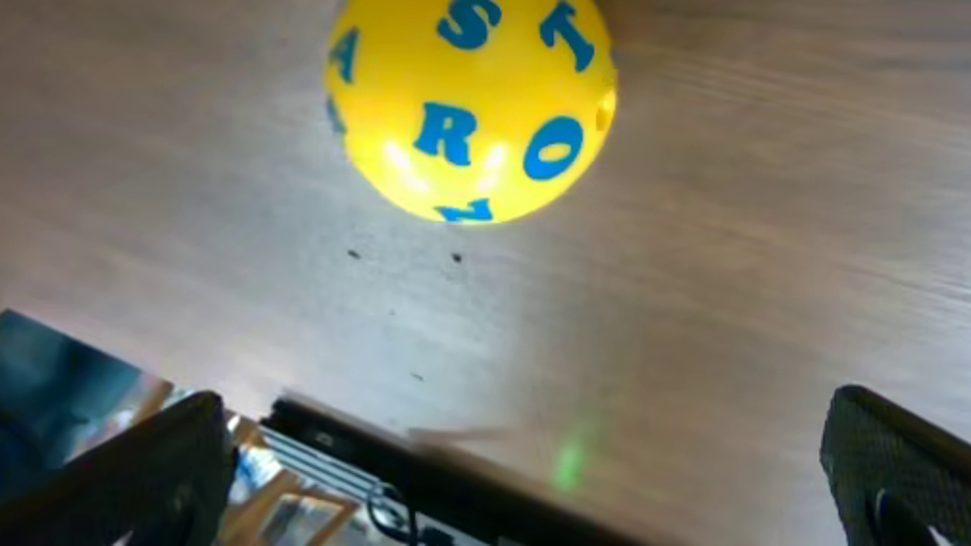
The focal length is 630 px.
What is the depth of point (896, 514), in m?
0.08
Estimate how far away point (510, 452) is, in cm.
33.5
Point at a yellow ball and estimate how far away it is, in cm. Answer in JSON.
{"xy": [470, 64], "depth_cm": 11.5}
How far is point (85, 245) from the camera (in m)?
0.40
